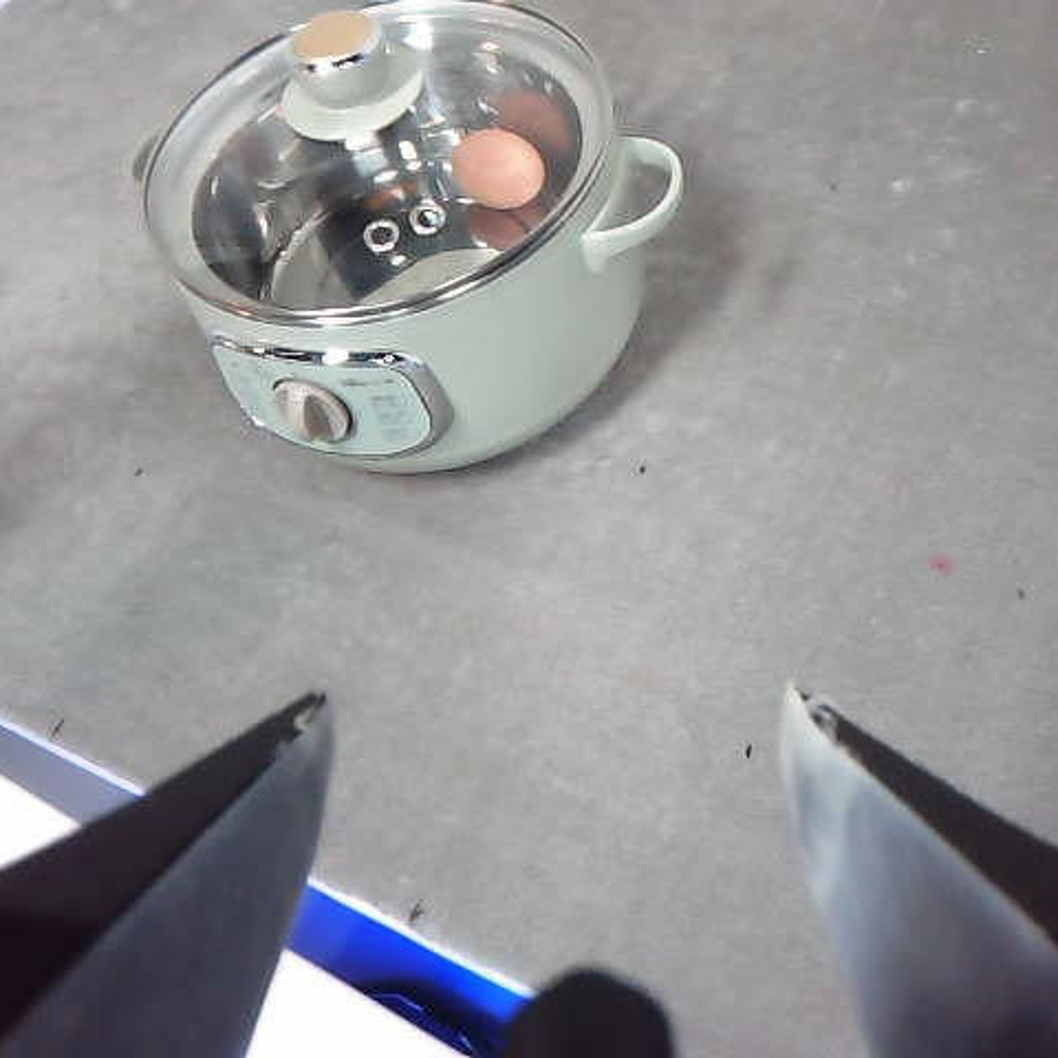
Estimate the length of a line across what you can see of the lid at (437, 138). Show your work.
True size ~ 23.3 cm
Opposite edges: (152, 233), (603, 83)
Apparent size = sqrt((603 - 152)**2 + (233 - 83)**2) = 475 px
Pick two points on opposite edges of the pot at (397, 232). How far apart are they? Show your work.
True size ~ 21.9 cm
Opposite edges: (205, 336), (615, 131)
Apparent size = sqrt((615 - 205)**2 + (336 - 131)**2) = 458 px
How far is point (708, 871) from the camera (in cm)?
41.9
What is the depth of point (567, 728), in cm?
46.1
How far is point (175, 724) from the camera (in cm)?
49.4
